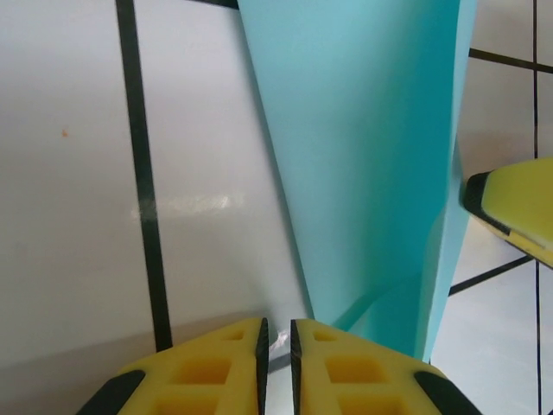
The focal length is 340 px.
Query: How far to the left or right of where the gripper is pointing is the light-turquoise paper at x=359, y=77?
A) right: 2.6 cm
B) left: 2.6 cm
Result: A) right: 2.6 cm
